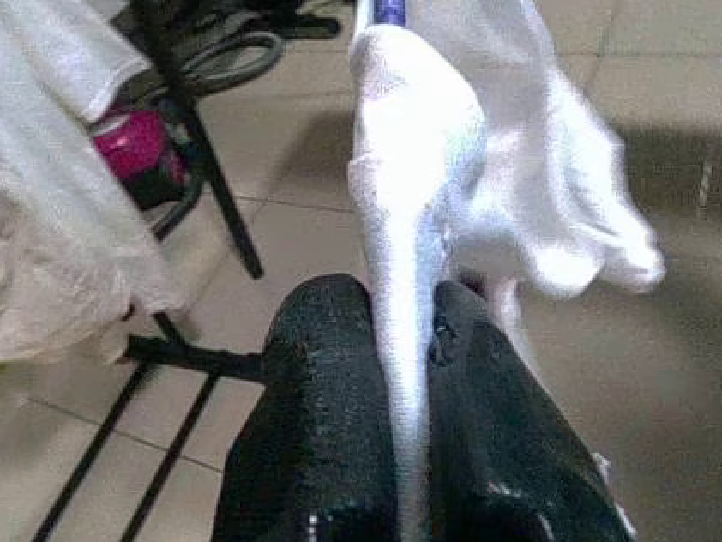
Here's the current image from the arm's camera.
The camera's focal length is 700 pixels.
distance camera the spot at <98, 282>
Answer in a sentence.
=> The depth of the spot at <98, 282> is 758 mm.
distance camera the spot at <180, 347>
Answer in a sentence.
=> The depth of the spot at <180, 347> is 1071 mm.
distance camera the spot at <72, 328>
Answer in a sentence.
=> The depth of the spot at <72, 328> is 743 mm.
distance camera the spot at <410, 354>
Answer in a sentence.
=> The depth of the spot at <410, 354> is 70 mm.
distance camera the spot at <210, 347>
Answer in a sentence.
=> The depth of the spot at <210, 347> is 1101 mm.
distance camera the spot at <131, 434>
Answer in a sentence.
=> The depth of the spot at <131, 434> is 1019 mm.
